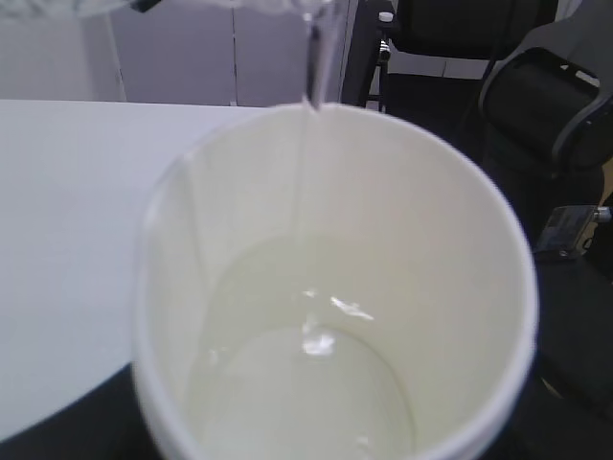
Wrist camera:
Report the depth value at pixel (484, 57).
About 157.5 centimeters.
Under 20 centimeters from the camera, pixel (39, 176)? True or false?
False.
how far away is pixel (529, 105) from pixel (587, 147)
About 5.1 centimeters.
From pixel (128, 411), how far is pixel (602, 91)?
About 35.2 centimeters.
Compute the depth of pixel (529, 105) in camera coordinates.
About 36.1 centimeters.
